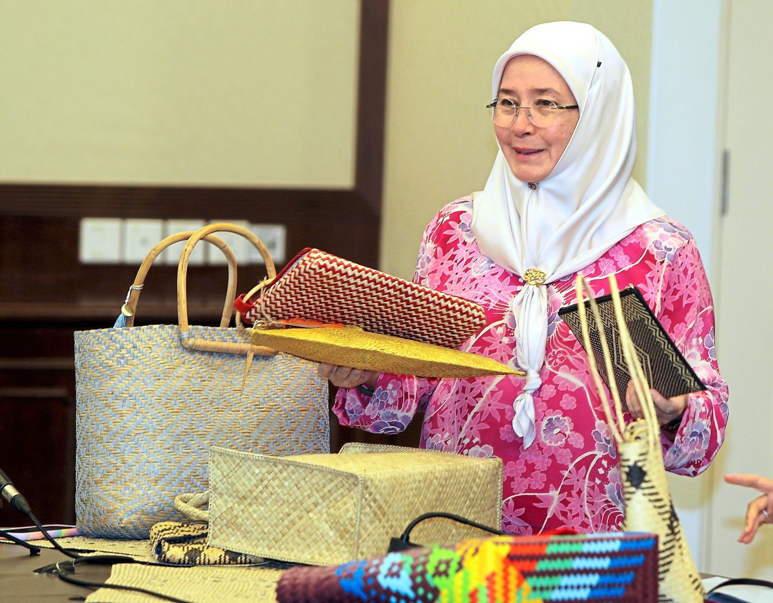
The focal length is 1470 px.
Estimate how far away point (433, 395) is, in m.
2.393
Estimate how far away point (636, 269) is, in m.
2.298
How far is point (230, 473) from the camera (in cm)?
182.4
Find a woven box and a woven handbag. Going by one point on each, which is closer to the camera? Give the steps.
Woven box: at (345, 502), depth ≈ 173.1 cm
Woven handbag: at (182, 405), depth ≈ 210.1 cm
Comparison: 173.1 < 210.1
Closer: woven box
